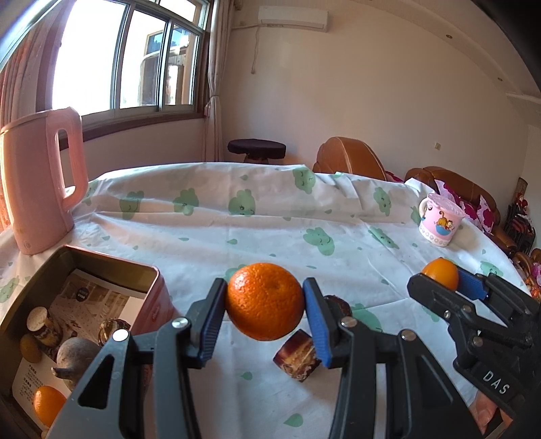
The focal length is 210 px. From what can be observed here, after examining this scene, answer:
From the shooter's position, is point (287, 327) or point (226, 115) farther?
point (226, 115)

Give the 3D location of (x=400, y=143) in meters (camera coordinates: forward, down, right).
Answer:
(1.982, -1.081, 1.675)

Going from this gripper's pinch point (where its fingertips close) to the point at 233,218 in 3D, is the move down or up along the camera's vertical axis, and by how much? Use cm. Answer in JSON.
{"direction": "up", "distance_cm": 5.4}

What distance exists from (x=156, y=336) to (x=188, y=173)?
1.037ft

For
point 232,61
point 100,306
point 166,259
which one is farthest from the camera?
point 232,61

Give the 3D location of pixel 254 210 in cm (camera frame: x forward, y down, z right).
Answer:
(33.7, -3.3, -1.6)

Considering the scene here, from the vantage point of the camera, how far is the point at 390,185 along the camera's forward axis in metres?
0.408

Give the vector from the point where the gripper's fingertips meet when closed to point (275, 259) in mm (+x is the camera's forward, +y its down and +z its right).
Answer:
(116, -1, 13)

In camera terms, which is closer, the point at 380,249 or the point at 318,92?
the point at 380,249

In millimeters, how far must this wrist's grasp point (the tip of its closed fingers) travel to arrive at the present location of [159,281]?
83

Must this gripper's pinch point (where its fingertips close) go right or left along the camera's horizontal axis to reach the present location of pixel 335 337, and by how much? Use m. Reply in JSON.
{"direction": "right", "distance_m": 0.028}

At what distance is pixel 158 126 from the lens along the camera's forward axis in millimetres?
1329

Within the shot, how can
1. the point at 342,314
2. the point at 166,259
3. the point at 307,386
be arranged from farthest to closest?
the point at 166,259 → the point at 307,386 → the point at 342,314

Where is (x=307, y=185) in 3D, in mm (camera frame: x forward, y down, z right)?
(364, -82, 78)

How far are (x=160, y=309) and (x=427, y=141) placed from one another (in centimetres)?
303.7

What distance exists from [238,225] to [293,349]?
20.6 centimetres

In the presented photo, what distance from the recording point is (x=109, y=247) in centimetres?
22.3

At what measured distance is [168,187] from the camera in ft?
1.044

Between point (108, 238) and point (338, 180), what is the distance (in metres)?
0.421

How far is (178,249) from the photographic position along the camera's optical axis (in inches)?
9.25

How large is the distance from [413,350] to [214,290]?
0.318ft

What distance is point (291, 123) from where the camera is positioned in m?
2.158

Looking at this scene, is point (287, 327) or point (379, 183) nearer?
point (287, 327)

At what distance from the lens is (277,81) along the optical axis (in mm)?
1917

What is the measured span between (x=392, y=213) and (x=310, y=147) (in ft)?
6.983

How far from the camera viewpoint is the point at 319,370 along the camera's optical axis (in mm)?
133

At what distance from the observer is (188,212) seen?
11.47 inches
